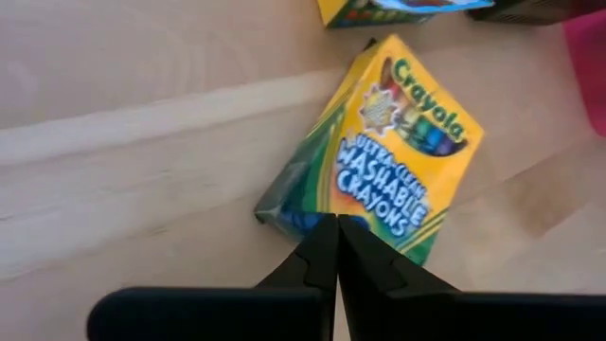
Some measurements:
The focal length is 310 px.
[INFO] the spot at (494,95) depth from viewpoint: 204mm
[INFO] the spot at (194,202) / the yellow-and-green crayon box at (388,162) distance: 78mm
